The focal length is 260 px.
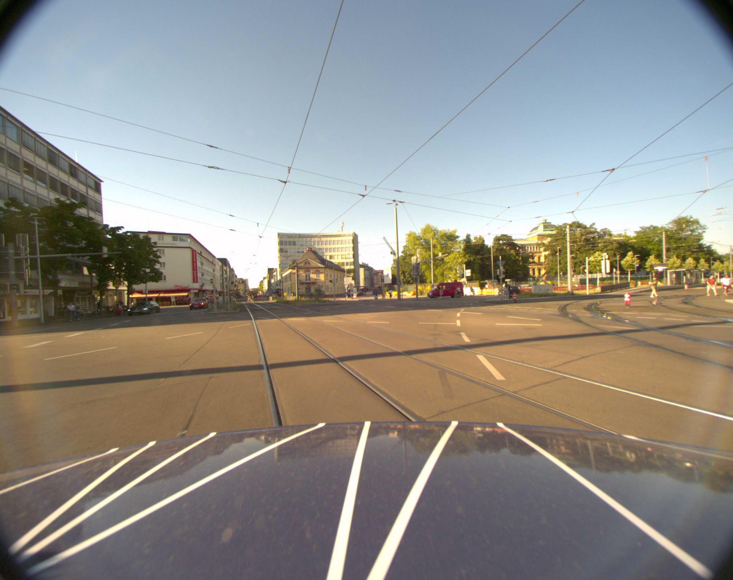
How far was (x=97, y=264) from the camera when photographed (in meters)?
32.2

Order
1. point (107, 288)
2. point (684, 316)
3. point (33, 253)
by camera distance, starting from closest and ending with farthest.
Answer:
point (684, 316)
point (33, 253)
point (107, 288)

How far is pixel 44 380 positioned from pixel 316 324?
338 inches

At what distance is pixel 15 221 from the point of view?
21.9 meters

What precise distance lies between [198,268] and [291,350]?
209 feet

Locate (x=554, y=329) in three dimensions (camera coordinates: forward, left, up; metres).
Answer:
(9.17, -6.64, -1.31)

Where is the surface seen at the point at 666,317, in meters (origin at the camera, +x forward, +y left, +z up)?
(10.94, -12.67, -1.06)

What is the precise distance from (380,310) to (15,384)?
1713 centimetres

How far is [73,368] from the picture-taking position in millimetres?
6272

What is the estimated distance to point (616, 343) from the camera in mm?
6996

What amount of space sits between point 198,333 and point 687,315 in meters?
21.9

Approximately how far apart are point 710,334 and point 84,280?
179 ft

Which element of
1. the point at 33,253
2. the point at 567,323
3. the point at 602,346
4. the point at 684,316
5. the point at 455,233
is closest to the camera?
the point at 602,346

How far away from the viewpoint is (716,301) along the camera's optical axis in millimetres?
17285

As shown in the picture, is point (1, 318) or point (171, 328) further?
point (1, 318)

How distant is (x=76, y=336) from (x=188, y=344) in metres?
8.44

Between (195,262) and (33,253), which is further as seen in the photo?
(195,262)

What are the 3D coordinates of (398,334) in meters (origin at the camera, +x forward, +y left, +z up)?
(9.58, -1.15, -1.55)

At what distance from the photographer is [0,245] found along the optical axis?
18841 mm

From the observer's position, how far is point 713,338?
701 cm

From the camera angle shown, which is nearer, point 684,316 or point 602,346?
point 602,346

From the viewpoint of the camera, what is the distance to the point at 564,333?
8549 mm

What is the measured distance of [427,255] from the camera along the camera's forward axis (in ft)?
247
